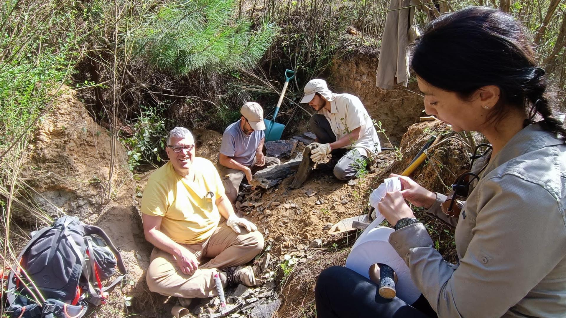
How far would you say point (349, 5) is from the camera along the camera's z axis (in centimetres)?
669

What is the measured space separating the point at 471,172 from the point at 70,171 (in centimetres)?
338

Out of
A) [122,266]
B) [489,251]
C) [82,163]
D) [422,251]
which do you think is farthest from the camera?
[82,163]

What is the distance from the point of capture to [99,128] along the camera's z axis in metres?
4.06

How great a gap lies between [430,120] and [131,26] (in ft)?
10.9

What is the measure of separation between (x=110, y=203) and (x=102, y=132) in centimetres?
85

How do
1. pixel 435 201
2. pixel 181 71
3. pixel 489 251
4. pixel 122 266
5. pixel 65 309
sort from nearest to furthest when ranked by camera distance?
pixel 489 251 < pixel 435 201 < pixel 65 309 < pixel 122 266 < pixel 181 71

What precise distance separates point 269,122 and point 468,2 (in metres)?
3.08

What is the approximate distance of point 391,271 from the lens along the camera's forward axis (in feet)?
4.79

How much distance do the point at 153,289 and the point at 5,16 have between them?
8.00 ft

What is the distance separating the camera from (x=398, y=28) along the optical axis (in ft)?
12.4

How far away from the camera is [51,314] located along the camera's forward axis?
2.52 metres

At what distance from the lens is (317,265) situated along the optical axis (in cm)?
279

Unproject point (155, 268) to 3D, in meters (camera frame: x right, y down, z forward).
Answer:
(-1.03, 0.88, 3.10)

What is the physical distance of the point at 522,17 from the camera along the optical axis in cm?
286

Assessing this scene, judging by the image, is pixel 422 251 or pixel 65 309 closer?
pixel 422 251

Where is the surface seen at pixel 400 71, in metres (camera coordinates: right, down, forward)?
(1.17, -0.88, 3.86)

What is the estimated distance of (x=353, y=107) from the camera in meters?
4.30

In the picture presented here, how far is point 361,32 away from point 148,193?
4.81 m

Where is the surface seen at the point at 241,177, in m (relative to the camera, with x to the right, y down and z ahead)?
(-0.50, 0.22, 4.71)

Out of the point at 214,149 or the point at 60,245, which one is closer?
the point at 60,245

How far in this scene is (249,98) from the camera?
603cm
